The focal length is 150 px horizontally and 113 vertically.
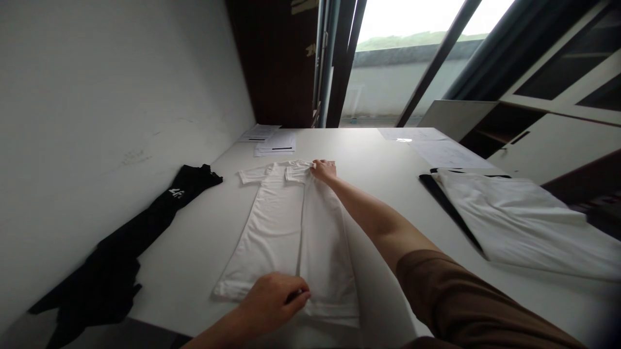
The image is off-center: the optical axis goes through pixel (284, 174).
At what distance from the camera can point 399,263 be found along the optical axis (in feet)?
0.73

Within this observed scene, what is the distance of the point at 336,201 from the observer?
49.1 centimetres

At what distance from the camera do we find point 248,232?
0.43 m

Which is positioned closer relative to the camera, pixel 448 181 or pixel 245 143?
pixel 448 181

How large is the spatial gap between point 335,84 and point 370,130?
3.633ft

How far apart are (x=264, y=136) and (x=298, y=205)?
27.44 inches

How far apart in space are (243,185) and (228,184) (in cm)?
7.1

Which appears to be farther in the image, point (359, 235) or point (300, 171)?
point (300, 171)

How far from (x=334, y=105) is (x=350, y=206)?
1896 millimetres

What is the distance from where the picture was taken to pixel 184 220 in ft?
1.60

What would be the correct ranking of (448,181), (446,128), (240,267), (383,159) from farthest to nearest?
1. (446,128)
2. (383,159)
3. (448,181)
4. (240,267)

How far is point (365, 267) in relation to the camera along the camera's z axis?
1.089 ft

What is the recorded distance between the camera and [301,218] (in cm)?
44.8

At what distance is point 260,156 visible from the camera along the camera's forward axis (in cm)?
77.1

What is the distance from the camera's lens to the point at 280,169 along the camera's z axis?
665 millimetres

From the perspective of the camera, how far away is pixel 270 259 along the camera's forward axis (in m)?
0.37

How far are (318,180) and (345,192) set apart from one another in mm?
184

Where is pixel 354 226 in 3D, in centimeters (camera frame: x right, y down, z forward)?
(19.4, 19.2, 41.8)

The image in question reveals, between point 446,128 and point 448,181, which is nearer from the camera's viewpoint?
point 448,181

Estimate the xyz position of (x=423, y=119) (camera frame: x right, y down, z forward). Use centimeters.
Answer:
(145.1, -74.3, 156.2)

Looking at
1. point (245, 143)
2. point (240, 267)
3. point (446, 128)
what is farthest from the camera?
point (446, 128)

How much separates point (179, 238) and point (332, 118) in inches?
83.27

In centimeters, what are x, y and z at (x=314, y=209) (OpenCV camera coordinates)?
(9.7, 14.9, 47.0)
